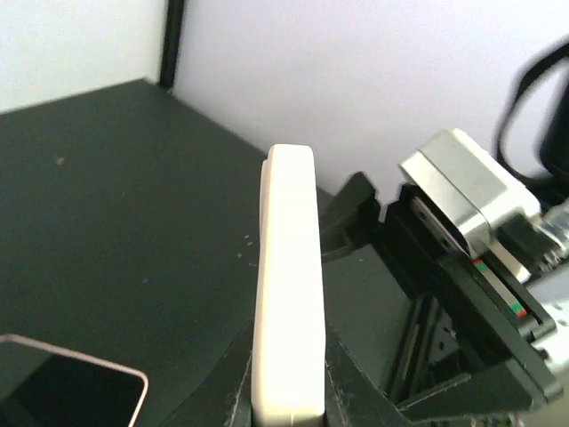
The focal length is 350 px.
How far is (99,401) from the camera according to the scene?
324 millimetres

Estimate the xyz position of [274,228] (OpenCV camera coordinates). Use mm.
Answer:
(-3, 3, 86)

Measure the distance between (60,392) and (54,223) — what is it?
0.709 ft

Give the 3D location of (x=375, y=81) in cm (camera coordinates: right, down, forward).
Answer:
(16.2, -24.2, 62.6)

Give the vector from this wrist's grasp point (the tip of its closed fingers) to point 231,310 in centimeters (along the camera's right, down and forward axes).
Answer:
(-7.0, 8.8, 35.1)

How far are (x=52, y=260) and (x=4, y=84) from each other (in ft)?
1.103

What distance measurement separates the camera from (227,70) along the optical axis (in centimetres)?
75.4

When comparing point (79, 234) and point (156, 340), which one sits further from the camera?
point (79, 234)

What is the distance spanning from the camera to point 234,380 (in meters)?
0.060

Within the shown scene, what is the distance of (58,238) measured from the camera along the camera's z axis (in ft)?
1.413

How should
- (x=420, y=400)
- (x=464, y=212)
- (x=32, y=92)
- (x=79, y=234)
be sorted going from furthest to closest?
(x=32, y=92) → (x=79, y=234) → (x=420, y=400) → (x=464, y=212)

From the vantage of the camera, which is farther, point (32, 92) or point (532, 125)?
point (32, 92)

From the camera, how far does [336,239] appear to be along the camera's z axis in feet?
0.744

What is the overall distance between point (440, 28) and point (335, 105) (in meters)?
0.216

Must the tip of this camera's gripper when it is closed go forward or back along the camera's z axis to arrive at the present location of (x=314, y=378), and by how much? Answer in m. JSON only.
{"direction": "back", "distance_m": 0.031}

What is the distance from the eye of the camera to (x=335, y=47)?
2.065 ft

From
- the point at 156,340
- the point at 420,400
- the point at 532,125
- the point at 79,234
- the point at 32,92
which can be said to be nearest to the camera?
the point at 420,400

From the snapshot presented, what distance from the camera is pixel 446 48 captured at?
0.551m

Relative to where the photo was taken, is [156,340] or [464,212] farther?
[156,340]

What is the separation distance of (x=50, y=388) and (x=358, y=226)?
320 mm

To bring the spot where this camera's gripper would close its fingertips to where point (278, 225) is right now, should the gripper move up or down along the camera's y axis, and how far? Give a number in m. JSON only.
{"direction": "up", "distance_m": 0.031}

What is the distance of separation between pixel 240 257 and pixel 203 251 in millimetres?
55

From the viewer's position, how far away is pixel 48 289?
15.13 inches

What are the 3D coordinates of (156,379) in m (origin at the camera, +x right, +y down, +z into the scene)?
(-0.134, 0.171, 0.361)

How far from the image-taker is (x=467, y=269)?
0.170 metres

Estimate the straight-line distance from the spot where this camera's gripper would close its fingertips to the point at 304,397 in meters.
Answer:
0.033

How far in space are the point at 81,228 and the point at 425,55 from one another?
0.583 metres
